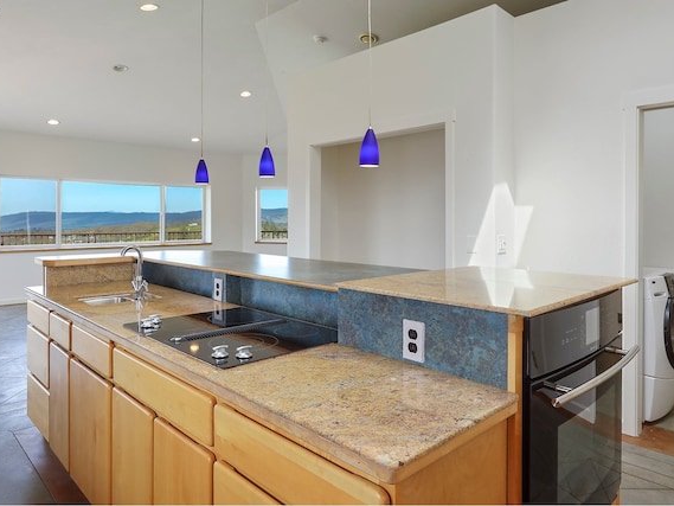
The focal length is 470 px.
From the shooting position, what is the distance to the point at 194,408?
133 centimetres

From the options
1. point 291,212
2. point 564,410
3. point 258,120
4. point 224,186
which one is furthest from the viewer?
point 224,186

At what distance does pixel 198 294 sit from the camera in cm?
274

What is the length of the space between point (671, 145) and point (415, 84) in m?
2.23

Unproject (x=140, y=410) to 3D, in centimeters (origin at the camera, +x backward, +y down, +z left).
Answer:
(-160, 55, 68)

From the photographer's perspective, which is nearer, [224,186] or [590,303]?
[590,303]

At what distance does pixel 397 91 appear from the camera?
11.8 ft

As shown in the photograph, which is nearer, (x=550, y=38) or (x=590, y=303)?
(x=590, y=303)

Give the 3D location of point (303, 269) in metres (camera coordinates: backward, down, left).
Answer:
(-2.25, 0.08, 0.16)

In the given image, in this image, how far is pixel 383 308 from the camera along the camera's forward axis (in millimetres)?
1471

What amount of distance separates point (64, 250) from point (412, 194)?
608cm

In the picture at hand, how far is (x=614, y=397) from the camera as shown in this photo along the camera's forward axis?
1596 mm

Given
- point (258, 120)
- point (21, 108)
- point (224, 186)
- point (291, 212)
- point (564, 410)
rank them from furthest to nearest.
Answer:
point (224, 186)
point (258, 120)
point (21, 108)
point (291, 212)
point (564, 410)

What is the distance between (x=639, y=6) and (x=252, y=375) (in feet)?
9.80

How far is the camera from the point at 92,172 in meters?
7.75

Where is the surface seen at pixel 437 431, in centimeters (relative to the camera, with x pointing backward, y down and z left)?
(-95, 36, -20)

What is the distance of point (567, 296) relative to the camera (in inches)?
52.3

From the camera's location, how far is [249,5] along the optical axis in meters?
3.85

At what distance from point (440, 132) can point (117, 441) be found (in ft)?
12.2

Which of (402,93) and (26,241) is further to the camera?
(26,241)

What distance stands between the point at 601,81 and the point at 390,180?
222cm

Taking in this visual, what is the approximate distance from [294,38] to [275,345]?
3.57 m

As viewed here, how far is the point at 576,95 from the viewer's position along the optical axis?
300 cm
